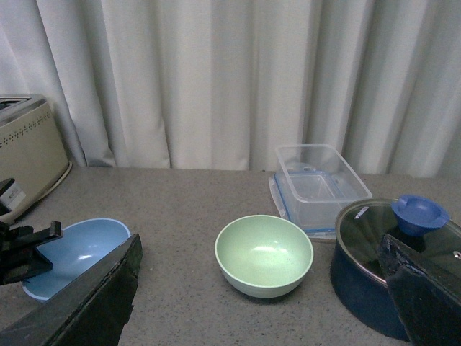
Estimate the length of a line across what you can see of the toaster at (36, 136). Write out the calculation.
True size ≈ 21.9 cm
Opposite edges: (36, 94), (36, 201)
Apparent size = 201 − 94 = 107 px
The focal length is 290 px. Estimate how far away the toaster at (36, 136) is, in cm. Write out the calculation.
Depth = focal length × true size / apparent size = 290 × 21.9 / 107 = 59.4 cm
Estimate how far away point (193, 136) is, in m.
0.644
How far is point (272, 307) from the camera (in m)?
0.376
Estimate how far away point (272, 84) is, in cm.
58.8
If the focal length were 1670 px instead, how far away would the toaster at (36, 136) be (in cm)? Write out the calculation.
Depth = focal length × true size / apparent size = 1670 × 21.9 / 107 = 341.8 cm
